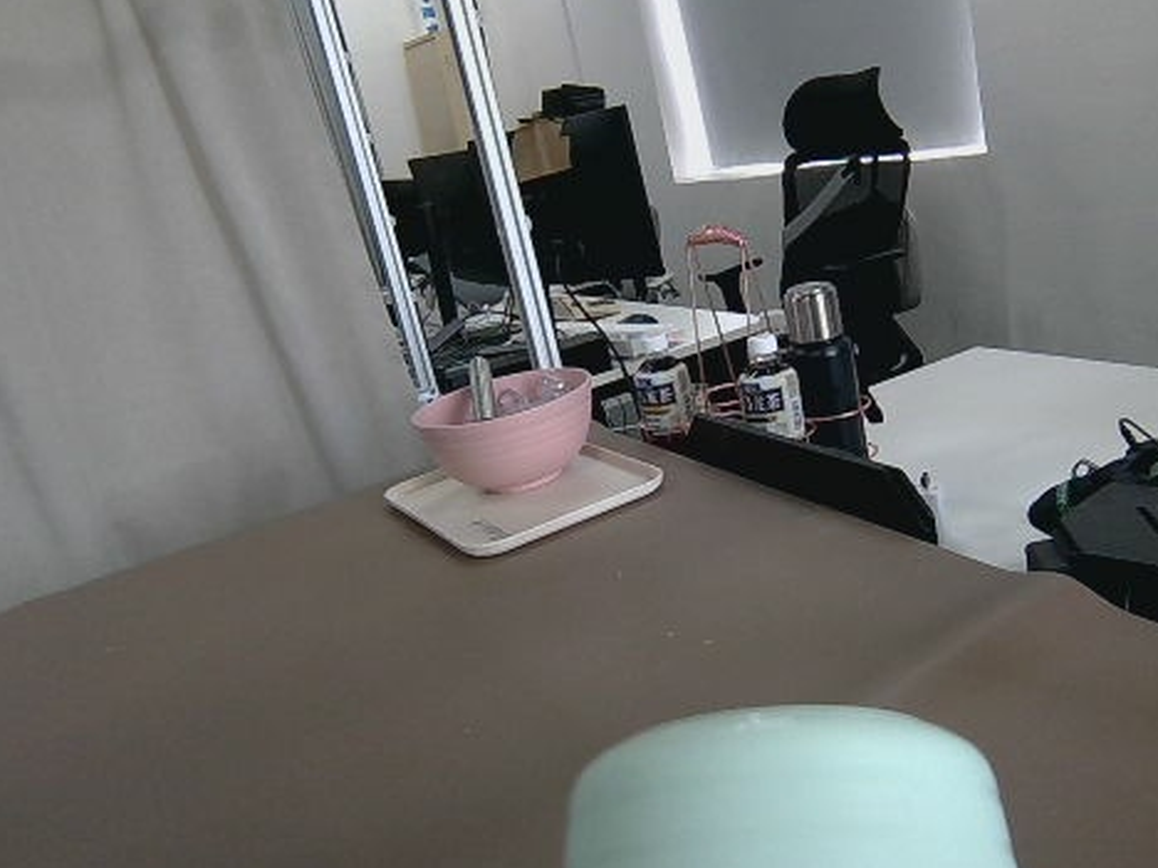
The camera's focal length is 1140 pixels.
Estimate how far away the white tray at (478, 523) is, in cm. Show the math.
Physical size: about 25.8 cm
Opposite edges: (416, 521), (663, 477)
Size in the image = sqrt((663 - 416)^2 + (521 - 477)^2) = 251 px
Distance from the camera = focal length * physical size / size in the image = 1140 * 25.8 / 251 = 117.2 cm
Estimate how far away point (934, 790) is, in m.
0.13
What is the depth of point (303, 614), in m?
1.03
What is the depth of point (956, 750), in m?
0.13
